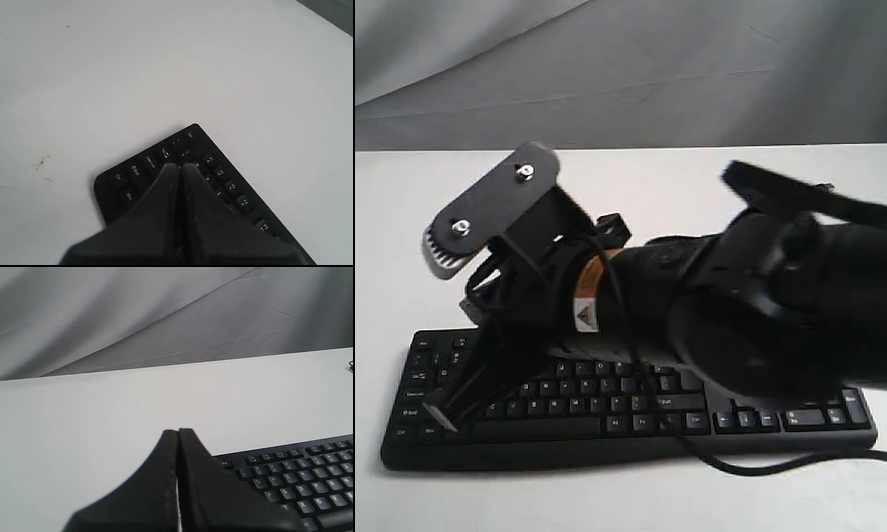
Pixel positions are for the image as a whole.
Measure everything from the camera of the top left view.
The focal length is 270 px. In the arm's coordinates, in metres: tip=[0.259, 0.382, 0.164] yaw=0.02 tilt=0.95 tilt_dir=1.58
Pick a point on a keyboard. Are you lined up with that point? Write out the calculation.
Keyboard: pixel (132, 173)
Where the gripper would land if it went straight down: (169, 256)
Error right in the image ≈ -0.042 m
Error up in the image ≈ 0.078 m
Image right, in the arm's axes = (cos(yaw), sin(yaw)) = (cos(0.02), sin(0.02)) = (1.000, 0.020)
Image up, in the arm's axes = (-sin(yaw), cos(yaw)) = (-0.020, 1.000)
Move = error right × image right + error up × image up = -0.042 × (1.000, 0.020) + 0.078 × (-0.020, 1.000) = (-0.044, 0.077) m
New position = tip + move = (0.259, 0.382) + (-0.044, 0.077) = (0.215, 0.459) m
Length of the move = √((-0.044)² + 0.077²) = 0.089 m
Lined up (within 0.02 m)? 0.089 ≥ 0.02, so no
